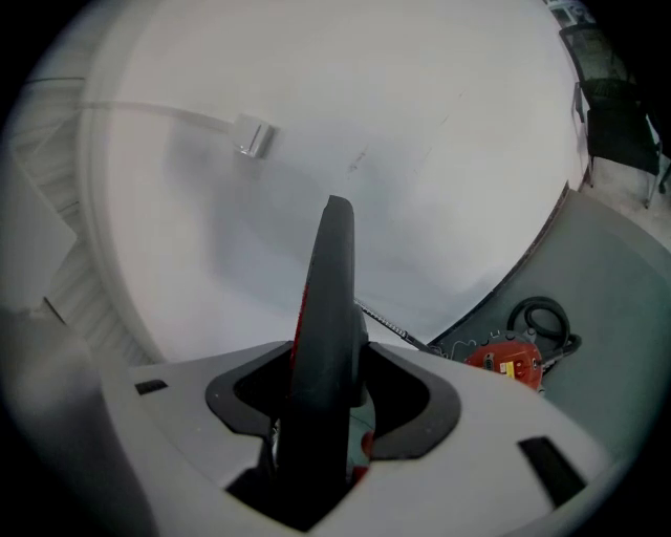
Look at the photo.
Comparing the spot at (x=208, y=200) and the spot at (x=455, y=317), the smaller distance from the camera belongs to the spot at (x=208, y=200).
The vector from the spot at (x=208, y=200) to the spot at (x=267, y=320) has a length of 63.1 cm.
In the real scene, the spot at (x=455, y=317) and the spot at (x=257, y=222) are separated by 104.9 cm, point to point.
